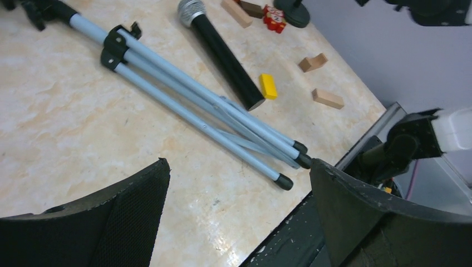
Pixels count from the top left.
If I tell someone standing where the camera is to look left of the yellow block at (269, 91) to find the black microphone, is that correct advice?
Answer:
Yes.
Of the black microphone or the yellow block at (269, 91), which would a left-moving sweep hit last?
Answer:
The black microphone.
